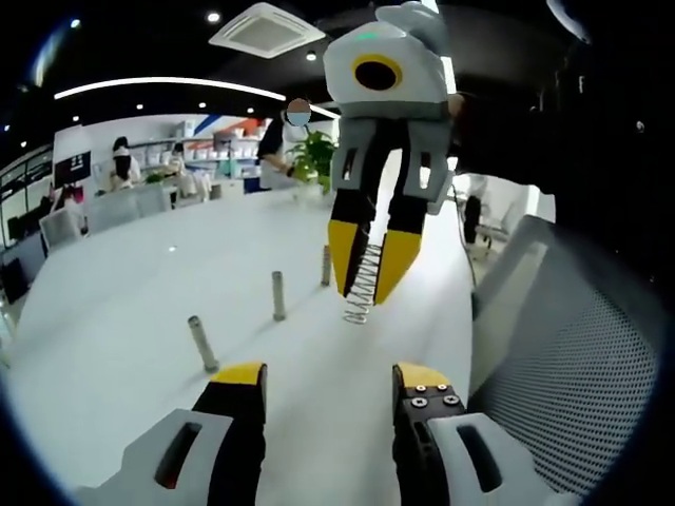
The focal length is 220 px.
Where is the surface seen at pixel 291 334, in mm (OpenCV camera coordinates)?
(-46, 79, 226)

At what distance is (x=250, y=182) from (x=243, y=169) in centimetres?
152.9

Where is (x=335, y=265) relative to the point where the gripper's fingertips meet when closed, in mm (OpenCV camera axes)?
(-3, -56, 27)

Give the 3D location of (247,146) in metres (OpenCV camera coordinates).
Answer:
(-1.954, -2.556, 4.231)

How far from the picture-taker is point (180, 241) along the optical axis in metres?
0.463

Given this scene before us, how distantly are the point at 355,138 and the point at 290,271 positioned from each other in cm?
26.0

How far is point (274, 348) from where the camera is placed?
0.205 m

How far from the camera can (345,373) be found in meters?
0.184

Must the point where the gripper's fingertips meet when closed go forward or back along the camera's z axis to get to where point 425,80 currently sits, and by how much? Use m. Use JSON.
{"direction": "back", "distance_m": 0.027}

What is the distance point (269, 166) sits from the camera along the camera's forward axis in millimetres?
1541

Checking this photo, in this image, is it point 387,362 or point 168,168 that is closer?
point 387,362

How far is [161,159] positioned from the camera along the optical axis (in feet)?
9.258

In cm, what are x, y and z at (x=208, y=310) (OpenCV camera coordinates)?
(-16.0, 6.3, 24.5)

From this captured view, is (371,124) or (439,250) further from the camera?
(439,250)

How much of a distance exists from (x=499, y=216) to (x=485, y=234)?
408 millimetres

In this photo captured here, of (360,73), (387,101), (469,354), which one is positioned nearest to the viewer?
(360,73)

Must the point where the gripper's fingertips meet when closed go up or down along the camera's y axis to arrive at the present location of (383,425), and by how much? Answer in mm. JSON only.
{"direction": "down", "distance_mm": 67}

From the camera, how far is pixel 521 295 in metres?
0.207

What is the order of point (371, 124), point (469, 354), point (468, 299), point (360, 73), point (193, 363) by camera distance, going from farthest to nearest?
point (468, 299), point (469, 354), point (193, 363), point (371, 124), point (360, 73)

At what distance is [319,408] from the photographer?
14.8cm

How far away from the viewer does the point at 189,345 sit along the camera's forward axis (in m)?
0.186

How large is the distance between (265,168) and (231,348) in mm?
1643

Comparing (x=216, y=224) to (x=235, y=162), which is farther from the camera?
(x=235, y=162)

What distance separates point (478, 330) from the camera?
10.28 inches

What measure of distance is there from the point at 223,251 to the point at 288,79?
4464 mm

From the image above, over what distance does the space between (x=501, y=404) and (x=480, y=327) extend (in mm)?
152

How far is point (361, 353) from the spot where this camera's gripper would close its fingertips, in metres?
0.101
